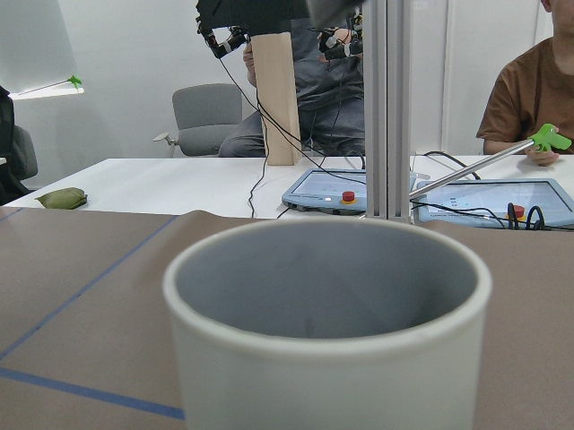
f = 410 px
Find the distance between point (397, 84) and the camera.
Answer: 55.4 cm.
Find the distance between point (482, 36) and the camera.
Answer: 215.7 cm.
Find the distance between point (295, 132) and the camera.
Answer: 133.9 cm.
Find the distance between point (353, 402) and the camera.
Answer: 14.7 cm.
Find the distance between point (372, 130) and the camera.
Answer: 59.0 cm.
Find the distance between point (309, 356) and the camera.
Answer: 14.3 cm.
